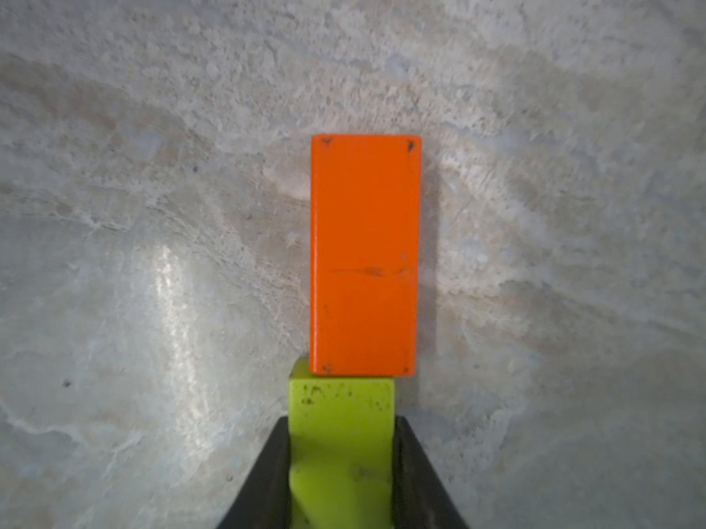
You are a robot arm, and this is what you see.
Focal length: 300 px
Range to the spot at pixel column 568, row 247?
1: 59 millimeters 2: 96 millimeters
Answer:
2
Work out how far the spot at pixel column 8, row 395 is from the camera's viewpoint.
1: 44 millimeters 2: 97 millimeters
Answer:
2
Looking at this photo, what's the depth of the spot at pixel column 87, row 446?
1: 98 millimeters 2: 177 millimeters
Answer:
1
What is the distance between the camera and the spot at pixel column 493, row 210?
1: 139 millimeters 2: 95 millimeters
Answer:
2
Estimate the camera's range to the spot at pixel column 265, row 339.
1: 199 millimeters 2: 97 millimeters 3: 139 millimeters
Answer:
2
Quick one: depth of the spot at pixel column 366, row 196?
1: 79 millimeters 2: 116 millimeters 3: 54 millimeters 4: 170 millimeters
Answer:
1
